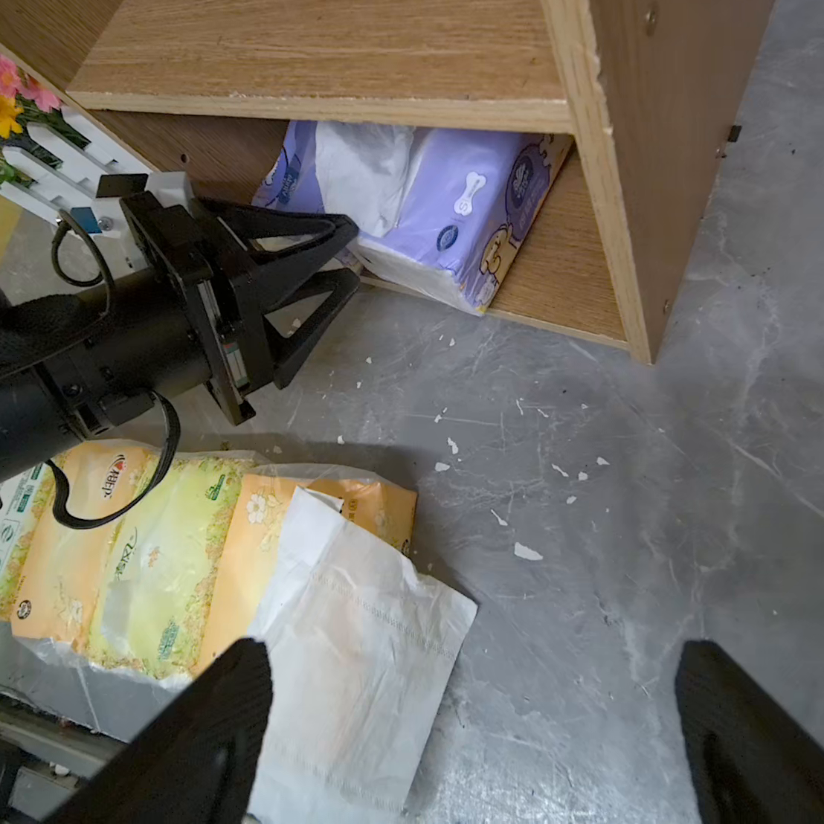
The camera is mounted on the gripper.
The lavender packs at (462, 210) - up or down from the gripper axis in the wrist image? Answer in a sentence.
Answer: In the gripper's camera frame, the direction toward the lavender packs at (462, 210) is up.
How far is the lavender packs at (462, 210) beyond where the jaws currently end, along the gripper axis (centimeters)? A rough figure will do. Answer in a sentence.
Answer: In the pointing direction, the distance still to close between the jaws and the lavender packs at (462, 210) is 21 centimetres.
